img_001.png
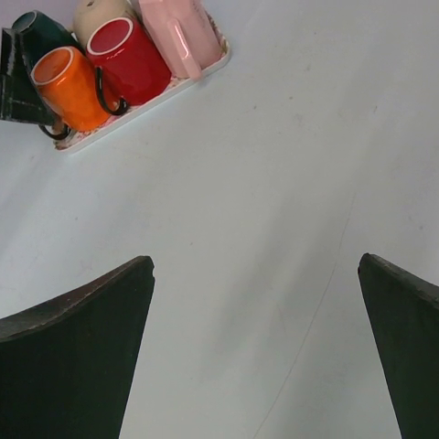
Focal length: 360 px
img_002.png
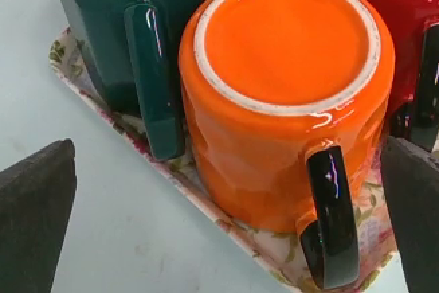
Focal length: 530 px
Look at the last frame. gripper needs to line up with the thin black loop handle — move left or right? right
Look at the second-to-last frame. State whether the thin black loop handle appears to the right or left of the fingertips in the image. left
